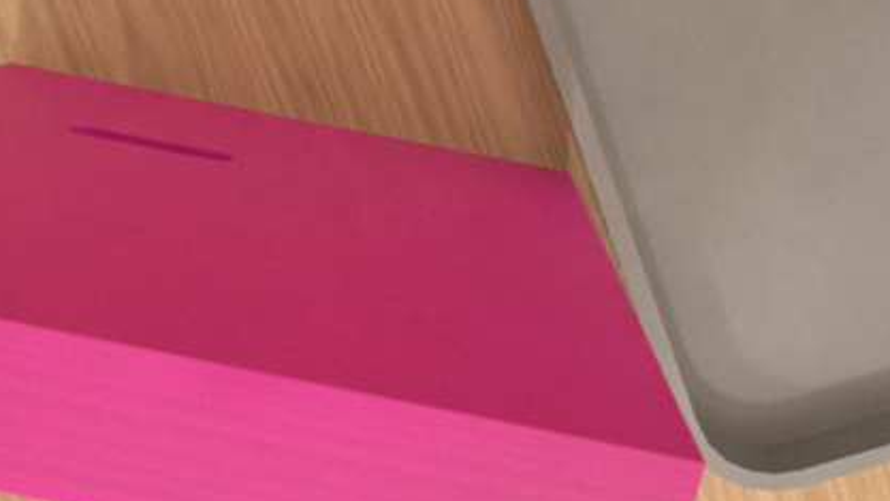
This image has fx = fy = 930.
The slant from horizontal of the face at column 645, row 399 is 90 deg.
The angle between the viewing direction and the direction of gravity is 18 deg.
